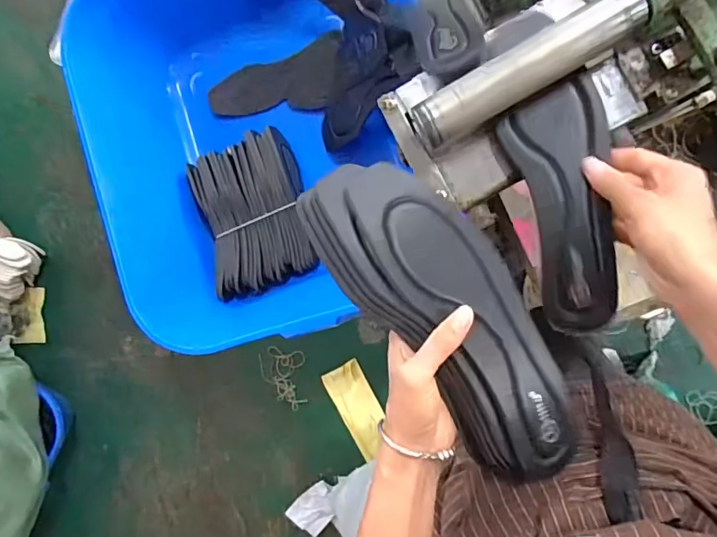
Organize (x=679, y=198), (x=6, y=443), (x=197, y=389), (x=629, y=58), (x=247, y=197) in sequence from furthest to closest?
(x=197, y=389), (x=6, y=443), (x=247, y=197), (x=629, y=58), (x=679, y=198)

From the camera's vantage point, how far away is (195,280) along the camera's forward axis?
2.626 feet

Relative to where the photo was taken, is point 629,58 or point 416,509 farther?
point 629,58

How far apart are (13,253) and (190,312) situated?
0.977 metres

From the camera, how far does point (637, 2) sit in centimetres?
34.1

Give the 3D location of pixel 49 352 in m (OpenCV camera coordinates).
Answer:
(-0.919, 0.249, 1.444)

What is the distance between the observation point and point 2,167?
1.480 m

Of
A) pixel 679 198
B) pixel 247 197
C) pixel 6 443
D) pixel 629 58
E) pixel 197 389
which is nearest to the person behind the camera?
pixel 679 198

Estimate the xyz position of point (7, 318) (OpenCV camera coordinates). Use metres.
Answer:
(-1.007, 0.144, 1.394)

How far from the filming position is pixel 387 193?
0.337 meters

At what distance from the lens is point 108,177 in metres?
0.736

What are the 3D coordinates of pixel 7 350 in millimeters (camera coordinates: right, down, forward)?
(-931, 218, 1288)

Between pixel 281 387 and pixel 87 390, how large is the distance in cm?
60.8

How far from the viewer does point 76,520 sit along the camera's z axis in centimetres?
148.3

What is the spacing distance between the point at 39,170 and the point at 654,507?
1689 mm

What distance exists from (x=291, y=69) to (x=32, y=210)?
1102 millimetres

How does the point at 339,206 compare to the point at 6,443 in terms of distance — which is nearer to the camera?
the point at 339,206

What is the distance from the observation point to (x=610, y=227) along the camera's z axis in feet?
1.215

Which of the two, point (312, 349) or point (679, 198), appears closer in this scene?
point (679, 198)

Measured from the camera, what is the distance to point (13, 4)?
141.7 cm

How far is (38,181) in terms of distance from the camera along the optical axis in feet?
4.815

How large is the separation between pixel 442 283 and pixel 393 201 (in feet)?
0.215

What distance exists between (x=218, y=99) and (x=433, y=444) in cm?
70.2
